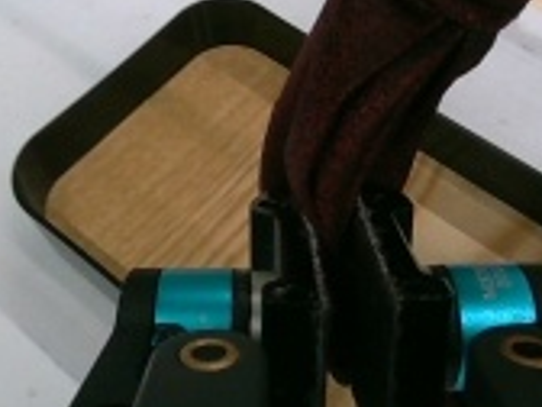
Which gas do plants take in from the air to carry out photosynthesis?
Plants take in carbon dioxide for photosynthesis.
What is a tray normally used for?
A tray is normally used for holding or carrying items.
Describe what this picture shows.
A black gripper with shiny blue parts is holding a dark reddish fabric item above a dark-rimmed tray with a wood-look base on a pale surface.
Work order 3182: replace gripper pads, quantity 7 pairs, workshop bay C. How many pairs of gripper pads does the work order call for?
The work order calls for 7 pairs of gripper pads.
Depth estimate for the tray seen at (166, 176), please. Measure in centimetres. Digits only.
21.9
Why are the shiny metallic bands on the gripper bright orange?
The shiny bands on the gripper are actually turquoise blue, not orange.
